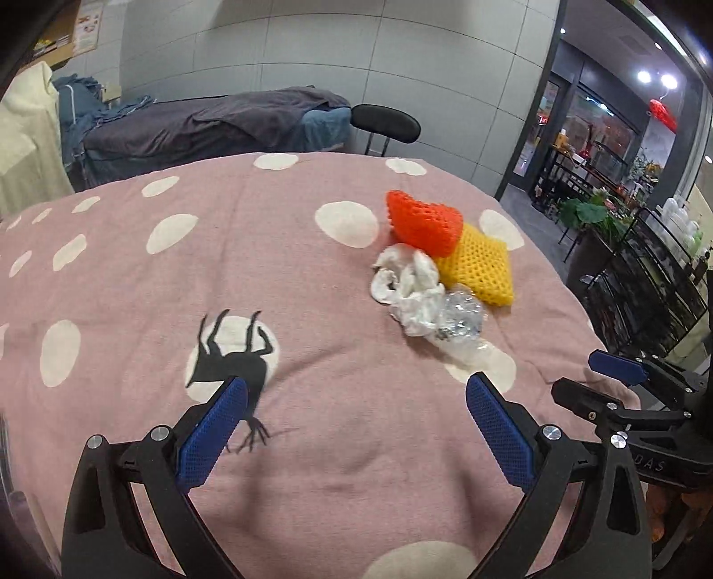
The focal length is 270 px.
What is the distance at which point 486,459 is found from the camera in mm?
131

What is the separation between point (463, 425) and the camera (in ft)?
0.508

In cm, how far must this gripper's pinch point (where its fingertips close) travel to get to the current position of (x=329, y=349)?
5.4

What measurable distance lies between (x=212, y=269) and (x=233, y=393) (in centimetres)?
15.4

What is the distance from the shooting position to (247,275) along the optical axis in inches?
8.38

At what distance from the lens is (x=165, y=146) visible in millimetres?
636

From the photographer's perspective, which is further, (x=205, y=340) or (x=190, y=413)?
(x=205, y=340)

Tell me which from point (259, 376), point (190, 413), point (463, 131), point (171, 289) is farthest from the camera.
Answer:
point (463, 131)

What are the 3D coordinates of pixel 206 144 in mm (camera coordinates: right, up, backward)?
(-449, 463, -628)

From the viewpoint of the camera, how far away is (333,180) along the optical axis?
0.330 metres

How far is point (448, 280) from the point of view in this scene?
0.247 metres

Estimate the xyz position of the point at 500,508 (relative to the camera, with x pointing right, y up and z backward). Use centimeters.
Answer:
(8.1, -11.9, -10.5)

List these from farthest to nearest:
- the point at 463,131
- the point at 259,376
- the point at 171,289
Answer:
the point at 463,131
the point at 171,289
the point at 259,376

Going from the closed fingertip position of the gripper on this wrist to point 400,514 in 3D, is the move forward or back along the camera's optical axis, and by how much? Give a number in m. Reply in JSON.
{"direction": "back", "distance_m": 0.024}

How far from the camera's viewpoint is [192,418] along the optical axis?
0.240 ft

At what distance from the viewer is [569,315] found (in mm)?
228

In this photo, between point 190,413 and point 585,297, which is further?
point 585,297

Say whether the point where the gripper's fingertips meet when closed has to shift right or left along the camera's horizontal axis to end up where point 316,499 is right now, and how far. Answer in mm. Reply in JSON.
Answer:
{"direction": "left", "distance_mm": 21}

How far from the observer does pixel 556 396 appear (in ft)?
0.447

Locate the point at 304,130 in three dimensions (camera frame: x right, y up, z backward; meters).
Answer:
(-0.159, 0.499, -0.688)

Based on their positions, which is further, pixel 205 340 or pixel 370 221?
pixel 370 221

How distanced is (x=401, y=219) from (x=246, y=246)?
0.142 meters

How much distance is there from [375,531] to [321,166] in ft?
1.327

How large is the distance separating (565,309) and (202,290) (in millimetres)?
354

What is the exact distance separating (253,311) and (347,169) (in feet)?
0.870

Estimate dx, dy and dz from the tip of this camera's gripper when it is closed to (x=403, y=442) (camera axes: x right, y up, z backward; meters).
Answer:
(0.026, -0.046, -0.008)

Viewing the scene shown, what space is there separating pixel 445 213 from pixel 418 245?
4.0 centimetres
